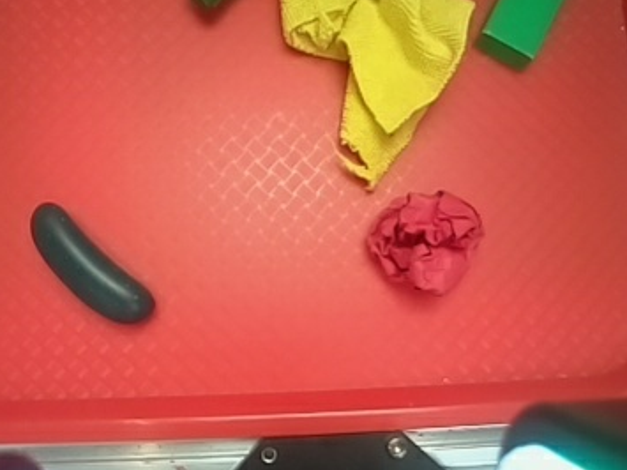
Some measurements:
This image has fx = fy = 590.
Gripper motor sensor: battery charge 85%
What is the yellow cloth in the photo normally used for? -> It is normally used for wiping and cleaning surfaces.
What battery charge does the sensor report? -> 85%
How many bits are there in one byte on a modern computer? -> Eight
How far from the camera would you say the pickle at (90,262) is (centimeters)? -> 25.8 cm
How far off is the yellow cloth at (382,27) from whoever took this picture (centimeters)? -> 28.6 cm
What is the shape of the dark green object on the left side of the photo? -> Long and slightly curved, with rounded ends
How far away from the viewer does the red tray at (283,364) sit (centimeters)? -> 27.9 cm
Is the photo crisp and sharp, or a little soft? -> A little soft
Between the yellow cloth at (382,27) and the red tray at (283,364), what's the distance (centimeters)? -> 16.9 cm
